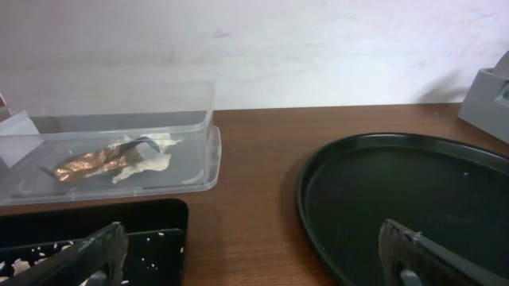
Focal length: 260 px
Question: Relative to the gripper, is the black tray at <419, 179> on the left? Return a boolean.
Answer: false

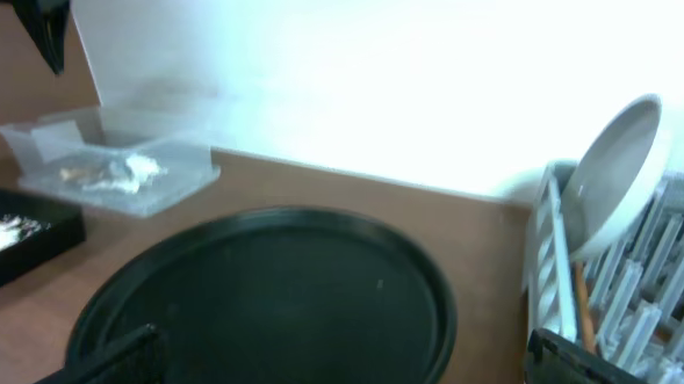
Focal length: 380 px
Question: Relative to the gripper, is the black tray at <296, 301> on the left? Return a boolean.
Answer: true

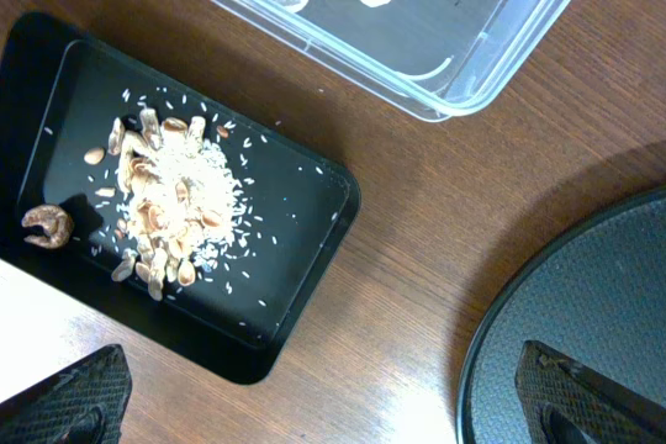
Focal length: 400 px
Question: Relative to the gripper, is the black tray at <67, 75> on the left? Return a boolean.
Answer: true

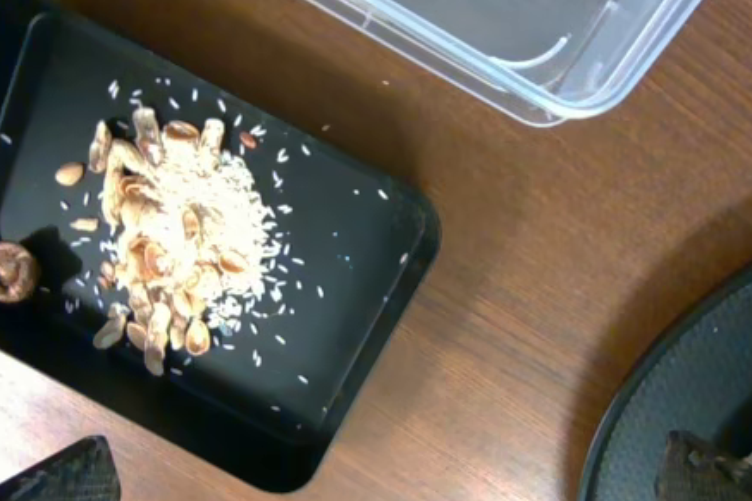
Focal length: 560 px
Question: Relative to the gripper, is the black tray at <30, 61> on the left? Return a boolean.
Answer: true

